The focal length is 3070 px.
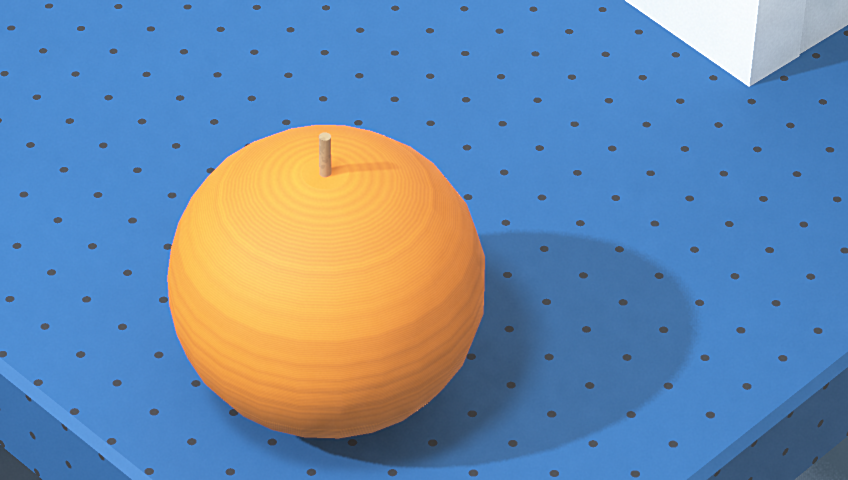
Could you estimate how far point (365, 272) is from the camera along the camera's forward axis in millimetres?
622

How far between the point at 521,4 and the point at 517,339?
0.12 meters

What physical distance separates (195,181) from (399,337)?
0.369ft

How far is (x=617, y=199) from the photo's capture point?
71.9cm

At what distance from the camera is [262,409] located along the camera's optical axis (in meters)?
0.64

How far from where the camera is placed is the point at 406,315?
0.63 m

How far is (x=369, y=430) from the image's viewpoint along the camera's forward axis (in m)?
0.65

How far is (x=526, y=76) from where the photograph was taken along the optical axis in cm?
75.1

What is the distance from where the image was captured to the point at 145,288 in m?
0.70

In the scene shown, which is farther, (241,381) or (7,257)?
(7,257)

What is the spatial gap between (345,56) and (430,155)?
0.137 feet

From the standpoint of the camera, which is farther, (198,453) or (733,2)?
(733,2)

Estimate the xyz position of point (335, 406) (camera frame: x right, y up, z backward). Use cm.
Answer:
(-1.8, -3.4, -63.2)

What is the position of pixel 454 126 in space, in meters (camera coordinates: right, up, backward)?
(0.007, 0.027, -0.737)

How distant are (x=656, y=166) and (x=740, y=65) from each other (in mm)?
39

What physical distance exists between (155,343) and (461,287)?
3.30 inches

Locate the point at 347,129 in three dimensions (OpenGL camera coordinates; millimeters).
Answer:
(-16, 23, -649)

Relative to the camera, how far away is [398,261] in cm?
62.5

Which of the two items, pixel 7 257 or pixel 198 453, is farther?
pixel 7 257

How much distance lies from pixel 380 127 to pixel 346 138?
94 mm

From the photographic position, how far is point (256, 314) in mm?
624
